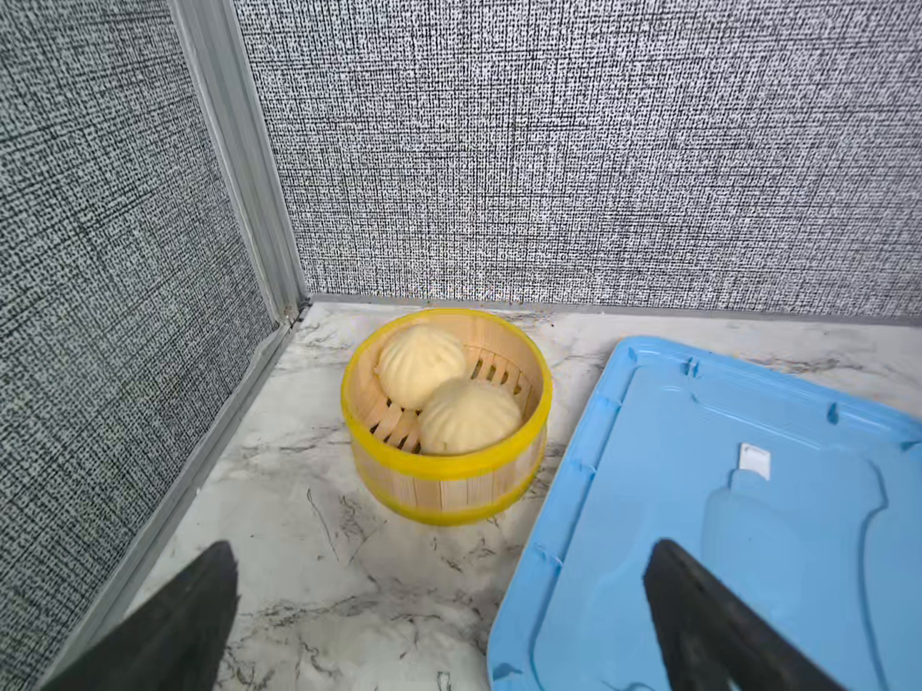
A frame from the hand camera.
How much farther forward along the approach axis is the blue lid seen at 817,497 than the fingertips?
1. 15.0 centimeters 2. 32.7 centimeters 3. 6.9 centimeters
1
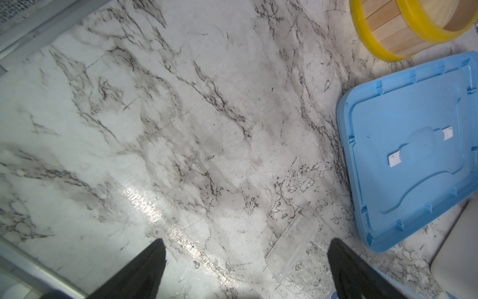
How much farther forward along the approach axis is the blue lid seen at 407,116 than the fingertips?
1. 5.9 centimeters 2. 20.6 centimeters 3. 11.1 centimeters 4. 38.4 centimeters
2
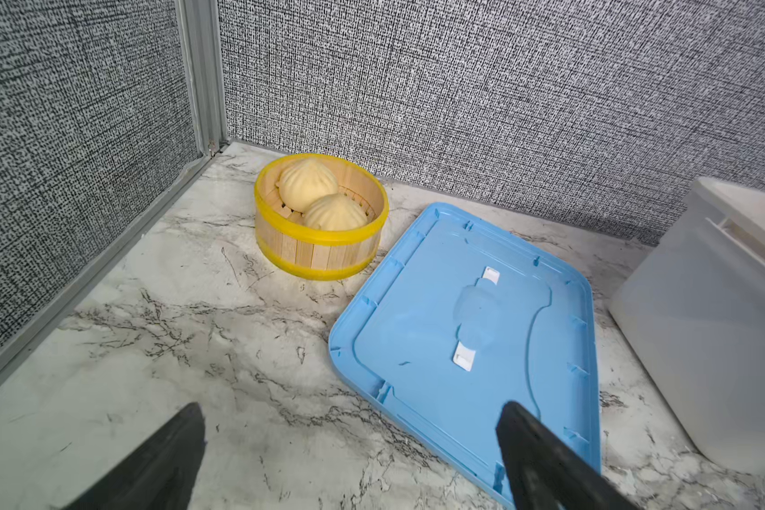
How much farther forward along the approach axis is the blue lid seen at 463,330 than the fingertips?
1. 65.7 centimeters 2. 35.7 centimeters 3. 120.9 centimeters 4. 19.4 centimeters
4
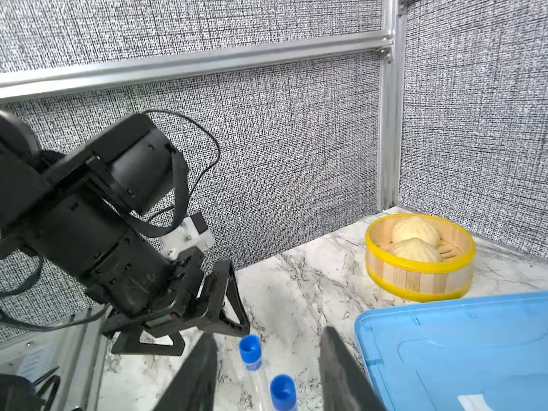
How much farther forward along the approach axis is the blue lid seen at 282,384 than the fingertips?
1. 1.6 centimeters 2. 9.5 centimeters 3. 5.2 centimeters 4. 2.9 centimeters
4
